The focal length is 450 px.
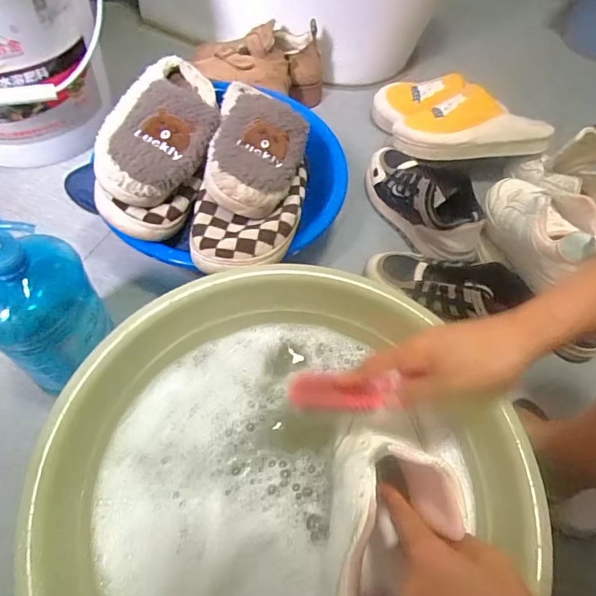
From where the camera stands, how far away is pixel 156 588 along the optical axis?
374 mm

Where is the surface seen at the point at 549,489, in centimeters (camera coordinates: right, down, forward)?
(28.7, 21.8, 50.9)

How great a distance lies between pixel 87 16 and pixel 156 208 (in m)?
0.329

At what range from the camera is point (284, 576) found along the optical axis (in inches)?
15.15

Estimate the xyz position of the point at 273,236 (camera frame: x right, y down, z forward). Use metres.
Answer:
(-0.029, -0.071, 0.517)

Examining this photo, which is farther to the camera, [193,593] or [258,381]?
[258,381]

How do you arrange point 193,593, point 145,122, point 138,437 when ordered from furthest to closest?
1. point 145,122
2. point 138,437
3. point 193,593

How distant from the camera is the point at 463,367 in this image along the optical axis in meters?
0.326

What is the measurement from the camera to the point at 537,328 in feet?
1.019

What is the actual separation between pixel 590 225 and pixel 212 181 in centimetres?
45.3

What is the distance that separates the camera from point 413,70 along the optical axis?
97.4cm

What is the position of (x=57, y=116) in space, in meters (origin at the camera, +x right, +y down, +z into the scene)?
(-0.354, -0.267, 0.657)

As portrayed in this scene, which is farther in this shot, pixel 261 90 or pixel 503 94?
pixel 503 94

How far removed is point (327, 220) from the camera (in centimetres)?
59.3

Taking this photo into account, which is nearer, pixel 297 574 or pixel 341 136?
pixel 297 574

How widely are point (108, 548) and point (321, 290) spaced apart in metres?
0.303

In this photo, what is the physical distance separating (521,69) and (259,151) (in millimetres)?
837

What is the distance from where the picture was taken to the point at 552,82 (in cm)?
103.2

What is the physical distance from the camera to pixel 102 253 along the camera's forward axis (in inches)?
25.78

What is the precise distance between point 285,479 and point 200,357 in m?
0.154

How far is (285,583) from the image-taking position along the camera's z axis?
1.255 feet

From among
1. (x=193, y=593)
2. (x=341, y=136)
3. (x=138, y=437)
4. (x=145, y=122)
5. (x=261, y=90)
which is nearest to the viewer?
(x=193, y=593)

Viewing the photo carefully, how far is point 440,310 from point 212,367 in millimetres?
296
